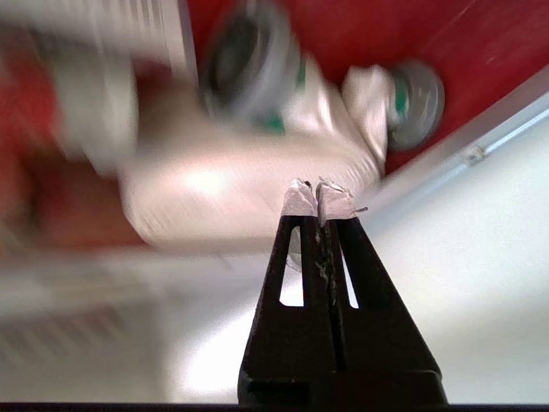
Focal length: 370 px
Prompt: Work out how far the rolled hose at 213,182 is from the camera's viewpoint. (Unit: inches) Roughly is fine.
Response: Approximately 14 in

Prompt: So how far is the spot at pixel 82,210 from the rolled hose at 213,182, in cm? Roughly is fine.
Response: Approximately 16 cm

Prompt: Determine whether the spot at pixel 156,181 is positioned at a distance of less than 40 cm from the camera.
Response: Yes

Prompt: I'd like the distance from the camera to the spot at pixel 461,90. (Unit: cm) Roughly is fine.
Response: Approximately 41 cm

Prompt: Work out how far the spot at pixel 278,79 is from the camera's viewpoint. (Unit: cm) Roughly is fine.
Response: Approximately 28 cm

